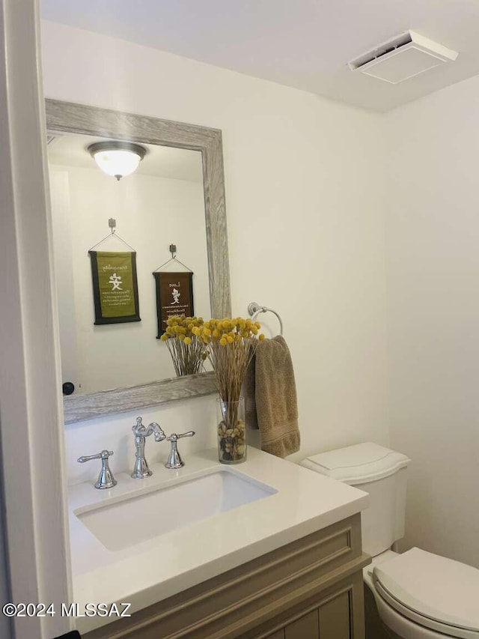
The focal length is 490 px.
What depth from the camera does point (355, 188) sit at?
2195mm

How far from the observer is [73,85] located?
1.46 meters

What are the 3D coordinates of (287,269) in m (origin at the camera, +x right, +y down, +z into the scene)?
(0.19, -0.20, 1.97)

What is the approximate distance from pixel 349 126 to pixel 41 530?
2.09 meters

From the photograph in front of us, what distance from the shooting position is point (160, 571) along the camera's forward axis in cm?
100

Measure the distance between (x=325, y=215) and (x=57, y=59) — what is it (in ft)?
3.82

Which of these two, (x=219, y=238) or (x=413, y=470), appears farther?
(x=413, y=470)

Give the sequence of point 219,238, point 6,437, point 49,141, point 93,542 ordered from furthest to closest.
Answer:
1. point 219,238
2. point 49,141
3. point 93,542
4. point 6,437

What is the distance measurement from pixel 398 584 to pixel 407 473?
2.19 feet

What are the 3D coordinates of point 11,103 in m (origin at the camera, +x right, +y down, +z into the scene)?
(-0.23, -0.22, 0.49)

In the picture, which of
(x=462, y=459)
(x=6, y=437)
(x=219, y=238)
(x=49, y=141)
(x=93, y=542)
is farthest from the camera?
(x=462, y=459)

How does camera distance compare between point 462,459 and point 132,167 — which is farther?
point 462,459

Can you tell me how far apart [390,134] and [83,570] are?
7.05ft

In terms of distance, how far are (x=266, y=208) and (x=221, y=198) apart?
232 mm

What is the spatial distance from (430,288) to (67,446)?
1.62m

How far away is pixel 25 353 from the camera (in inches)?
20.0

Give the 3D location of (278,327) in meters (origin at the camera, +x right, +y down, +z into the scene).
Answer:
(0.16, 0.03, 1.94)

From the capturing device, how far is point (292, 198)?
6.49 ft

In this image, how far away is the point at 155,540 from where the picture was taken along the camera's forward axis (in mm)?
1129

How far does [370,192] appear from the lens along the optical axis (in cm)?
226

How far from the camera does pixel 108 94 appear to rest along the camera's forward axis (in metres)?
1.52

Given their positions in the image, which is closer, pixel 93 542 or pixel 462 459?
pixel 93 542

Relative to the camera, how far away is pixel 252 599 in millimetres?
1122
